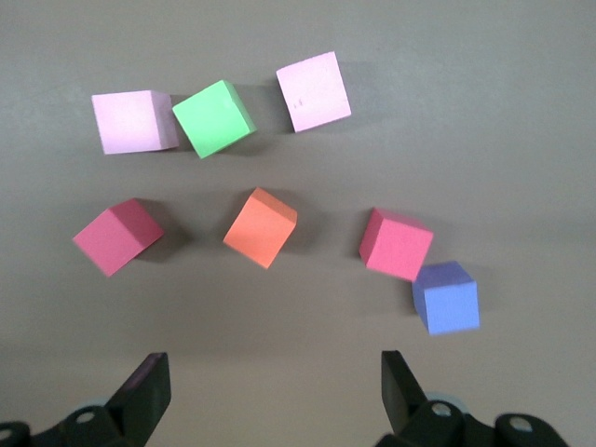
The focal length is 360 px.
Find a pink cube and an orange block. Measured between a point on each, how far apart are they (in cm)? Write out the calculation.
Pink cube: pixel (396, 241), depth: about 39.6 cm
Orange block: pixel (264, 225), depth: about 39.6 cm
Offset in the image plane: about 14.6 cm
Depth offset = 39.6 - 39.6 = 0.0 cm
Distance = sqrt(offset in the image plane^2 + depth offset^2) = sqrt(14.6^2 + 0.0^2) = 14.6 cm
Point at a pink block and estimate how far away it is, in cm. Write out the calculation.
Position in the image: (311, 83)
Edges: (304, 60), (324, 123)
Size in the image = sqrt((324 - 304)^2 + (123 - 60)^2) = 66 px
Real size: about 6.3 cm
Depth = focal length * real size / size in the image = 360 * 6.3 / 66 = 34.4 cm
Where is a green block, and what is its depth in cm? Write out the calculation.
Position in the image: (214, 118)
Edges: (186, 134), (241, 103)
Size in the image = sqrt((241 - 186)^2 + (134 - 103)^2) = 63 px
Real size: about 6.5 cm
Depth = focal length * real size / size in the image = 360 * 6.5 / 63 = 37.1 cm
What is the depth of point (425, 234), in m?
0.392
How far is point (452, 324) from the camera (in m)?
0.419
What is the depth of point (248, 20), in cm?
39.6
